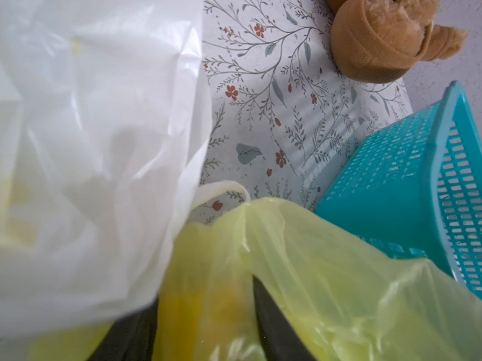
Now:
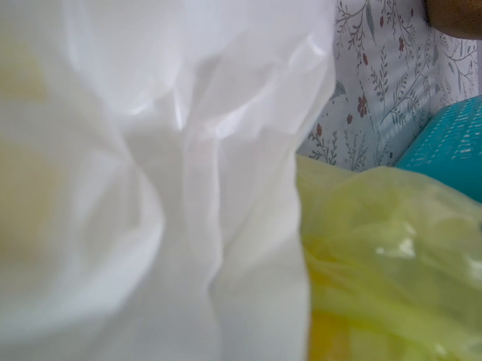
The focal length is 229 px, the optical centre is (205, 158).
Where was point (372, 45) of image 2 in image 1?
[283, 108]
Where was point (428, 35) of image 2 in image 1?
[341, 81]
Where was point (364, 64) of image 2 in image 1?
[277, 125]
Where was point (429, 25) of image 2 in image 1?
[340, 74]
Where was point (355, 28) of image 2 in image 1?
[264, 102]
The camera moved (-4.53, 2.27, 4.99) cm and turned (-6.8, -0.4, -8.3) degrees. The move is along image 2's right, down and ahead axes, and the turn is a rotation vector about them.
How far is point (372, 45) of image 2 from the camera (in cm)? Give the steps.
Same point in image 1: (283, 108)
Lens distortion: small, but non-square pixels can throw off triangulation
Depth by eye ≈ 20.4 cm
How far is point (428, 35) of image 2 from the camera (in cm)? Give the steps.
Same point in image 1: (341, 81)
Lens distortion: small, but non-square pixels can throw off triangulation
Depth by eye ≈ 26.4 cm
